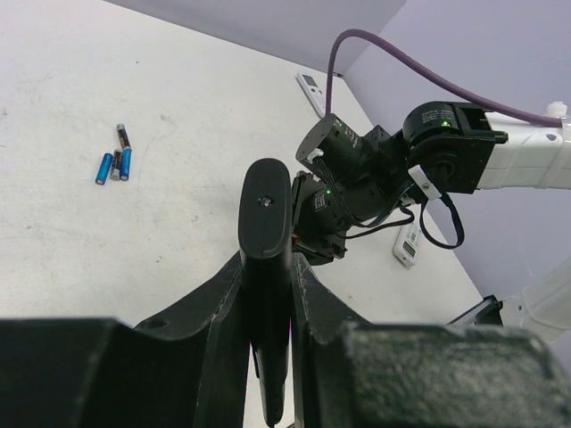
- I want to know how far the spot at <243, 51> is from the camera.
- Approx. 76.3 cm
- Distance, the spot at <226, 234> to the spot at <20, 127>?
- Approx. 25.9 cm
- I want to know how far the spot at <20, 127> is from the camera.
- Approx. 38.1 cm
